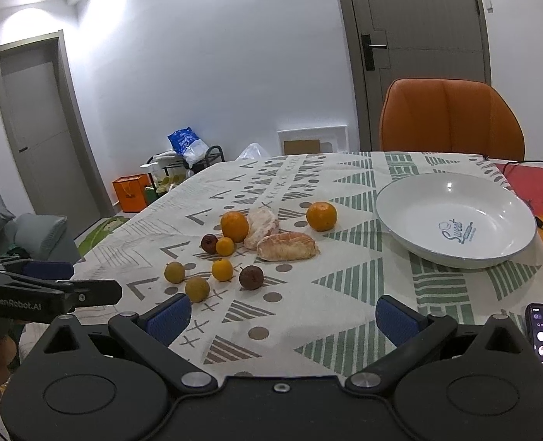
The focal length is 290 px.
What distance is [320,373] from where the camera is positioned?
19.7 centimetres

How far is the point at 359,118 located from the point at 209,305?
168.3cm

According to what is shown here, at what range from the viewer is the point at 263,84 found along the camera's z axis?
5.821 feet

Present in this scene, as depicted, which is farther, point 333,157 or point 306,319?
point 333,157

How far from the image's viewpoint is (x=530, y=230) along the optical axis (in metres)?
0.22

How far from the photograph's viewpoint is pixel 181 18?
65.42 inches

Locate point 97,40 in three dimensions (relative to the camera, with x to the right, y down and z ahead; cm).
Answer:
(-162.9, -167.2, 192.5)

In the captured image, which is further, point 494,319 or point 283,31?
point 283,31

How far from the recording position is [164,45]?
1.82 metres

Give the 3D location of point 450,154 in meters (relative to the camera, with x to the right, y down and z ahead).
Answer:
(0.387, -0.147, 0.531)

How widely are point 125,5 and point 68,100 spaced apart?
1.01 metres

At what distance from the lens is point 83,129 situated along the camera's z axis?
223.9 centimetres

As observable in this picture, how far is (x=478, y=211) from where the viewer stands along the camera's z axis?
0.32 m

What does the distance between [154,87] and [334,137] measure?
1.48 meters

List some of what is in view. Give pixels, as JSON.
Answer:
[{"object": "bowl", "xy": [421, 239]}]

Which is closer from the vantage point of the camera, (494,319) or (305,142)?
(494,319)

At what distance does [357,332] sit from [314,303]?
5.5 cm

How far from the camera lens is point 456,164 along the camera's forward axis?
1.555ft
